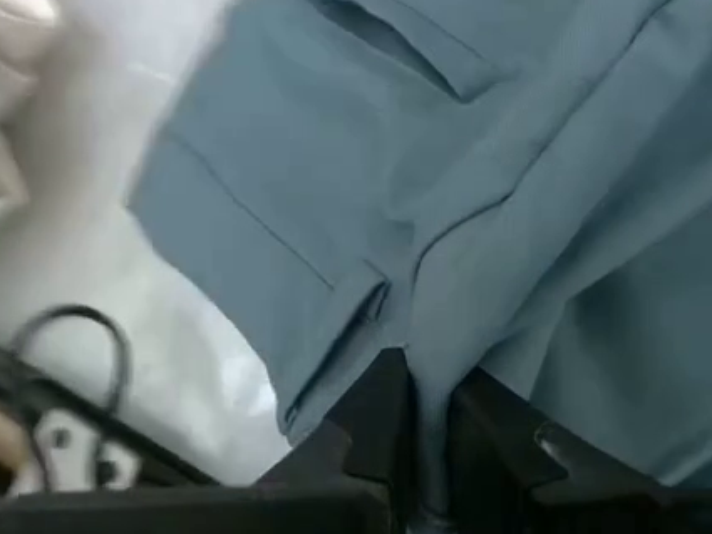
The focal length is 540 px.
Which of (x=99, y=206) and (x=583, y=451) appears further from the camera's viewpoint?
(x=99, y=206)

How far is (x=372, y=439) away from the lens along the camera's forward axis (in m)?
0.068

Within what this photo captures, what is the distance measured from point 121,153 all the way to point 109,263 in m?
0.054

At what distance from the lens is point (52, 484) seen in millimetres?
238

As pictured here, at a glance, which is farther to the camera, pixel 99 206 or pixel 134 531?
pixel 99 206

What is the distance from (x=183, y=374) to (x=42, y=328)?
0.264 feet

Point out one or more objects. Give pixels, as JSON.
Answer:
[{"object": "garment", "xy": [567, 196]}]

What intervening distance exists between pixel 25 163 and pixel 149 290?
9.7 centimetres

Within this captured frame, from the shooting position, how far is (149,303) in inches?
10.19

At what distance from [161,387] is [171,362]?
0.013 meters

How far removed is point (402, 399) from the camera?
0.272ft

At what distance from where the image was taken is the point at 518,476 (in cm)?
5.9

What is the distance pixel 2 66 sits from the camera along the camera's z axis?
0.249 m

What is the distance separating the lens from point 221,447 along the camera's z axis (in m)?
0.249

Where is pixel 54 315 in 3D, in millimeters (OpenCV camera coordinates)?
(-149, 24, 270)

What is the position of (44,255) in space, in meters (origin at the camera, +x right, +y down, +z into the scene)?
(-0.156, -0.006, 0.274)

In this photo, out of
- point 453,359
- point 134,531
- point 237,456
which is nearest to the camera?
point 134,531

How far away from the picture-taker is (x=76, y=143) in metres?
0.273
